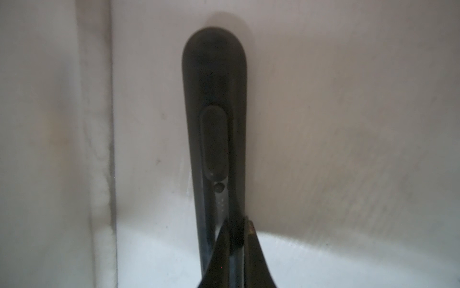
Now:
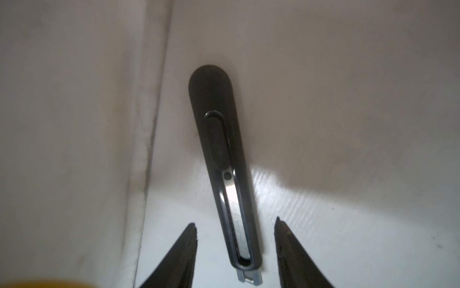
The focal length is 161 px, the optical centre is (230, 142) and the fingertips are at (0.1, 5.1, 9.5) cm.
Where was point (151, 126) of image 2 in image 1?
[107, 154]
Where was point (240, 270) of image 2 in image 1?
out of view
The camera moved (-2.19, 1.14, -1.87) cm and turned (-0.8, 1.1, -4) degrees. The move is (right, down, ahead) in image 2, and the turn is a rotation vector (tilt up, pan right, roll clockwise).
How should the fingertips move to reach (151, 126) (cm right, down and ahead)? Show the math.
Same point in image 1: (107, 154)
Lens distortion: small
Without the rotation = (107, 154) rotated by (0.8, -1.1, 4) degrees = (102, 143)
Disparity in x = 102 - 151 = -49 px
Pixels from centre = 102 - 230 = -128 px
Depth = (focal length × move right - pixels from centre × move ahead) / disparity = (161 × (-2.19) - (-128) × (-1.87)) / (-49) = (-352.59 - 239.36) / (-49) = -591.95 / (-49) = 12.1 cm
Right of the camera = (x - centre x) × depth / focal length = (151 - 230) × 12.1 / 161 = -5.9 cm
Down from the camera = (y - centre y) × depth / focal length = (126 - 142) × 12.1 / 161 = -1.2 cm
From the fingertips = (right, down, depth) - fingertips = (-5.9, -1.2, 12.1) - (0.1, 5.1, 9.5) = (-6.0, -6.3, 2.6) cm
Would the fingertips close on that exact spot? no
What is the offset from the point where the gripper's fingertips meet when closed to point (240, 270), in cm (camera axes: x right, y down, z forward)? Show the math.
Same point in image 1: out of view, so can't triangulate
Depth by eye ≈ 13.3 cm
Right of the camera ≈ 0.8 cm
Down from the camera ≈ 9.8 cm
From the fingertips = (right, down, depth) - fingertips = (0.8, 9.8, 13.3) - (0.1, 5.1, 9.5) = (0.7, 4.7, 3.8) cm
Would the fingertips close on that exact spot? no
